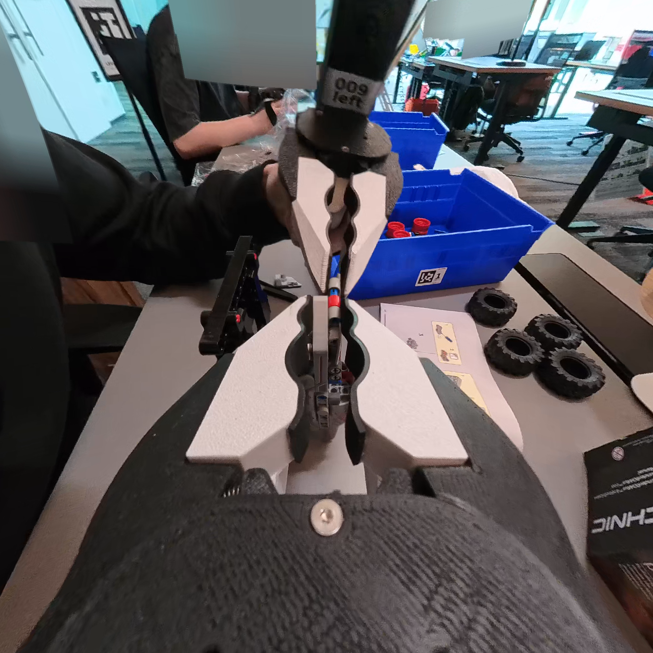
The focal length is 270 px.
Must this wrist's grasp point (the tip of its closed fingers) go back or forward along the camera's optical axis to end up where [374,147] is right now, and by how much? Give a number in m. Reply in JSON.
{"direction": "forward", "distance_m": 0.051}

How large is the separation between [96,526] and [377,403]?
6.5 cm

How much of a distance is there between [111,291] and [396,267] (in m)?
0.819

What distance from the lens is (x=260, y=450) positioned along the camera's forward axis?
0.215ft

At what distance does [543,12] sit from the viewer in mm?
3164

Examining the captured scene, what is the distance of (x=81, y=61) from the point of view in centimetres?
334.0

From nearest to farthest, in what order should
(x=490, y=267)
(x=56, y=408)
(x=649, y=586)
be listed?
(x=649, y=586), (x=56, y=408), (x=490, y=267)

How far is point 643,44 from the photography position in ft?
9.219

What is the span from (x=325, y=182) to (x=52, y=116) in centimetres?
445.4

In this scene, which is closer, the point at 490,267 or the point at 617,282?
the point at 490,267

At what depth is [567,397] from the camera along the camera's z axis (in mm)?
299

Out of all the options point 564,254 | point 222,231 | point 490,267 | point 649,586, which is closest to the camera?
point 649,586

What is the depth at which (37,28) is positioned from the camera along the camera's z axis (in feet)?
9.164

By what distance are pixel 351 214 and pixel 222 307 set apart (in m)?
0.119

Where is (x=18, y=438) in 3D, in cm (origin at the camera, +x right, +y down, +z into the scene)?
(-24.4, 8.9, 21.7)

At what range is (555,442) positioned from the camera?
0.266 m

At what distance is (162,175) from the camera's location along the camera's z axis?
1730mm

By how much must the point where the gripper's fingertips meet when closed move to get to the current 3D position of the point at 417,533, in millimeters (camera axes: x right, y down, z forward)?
(16, 50, -105)

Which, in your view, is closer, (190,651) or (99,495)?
(190,651)

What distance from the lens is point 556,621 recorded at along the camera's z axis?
3.9 cm

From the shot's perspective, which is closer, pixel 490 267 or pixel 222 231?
pixel 222 231

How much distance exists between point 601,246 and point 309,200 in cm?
259.6

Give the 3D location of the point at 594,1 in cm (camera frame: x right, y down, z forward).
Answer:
(365.1, -442.5, 373.4)

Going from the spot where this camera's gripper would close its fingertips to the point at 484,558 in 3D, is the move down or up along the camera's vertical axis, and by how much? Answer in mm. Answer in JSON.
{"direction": "down", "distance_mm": 52}

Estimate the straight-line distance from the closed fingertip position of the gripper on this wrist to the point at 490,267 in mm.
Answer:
352

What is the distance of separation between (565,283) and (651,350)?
0.138m

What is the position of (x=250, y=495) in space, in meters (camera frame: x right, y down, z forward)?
(-0.015, 0.033, 0.053)
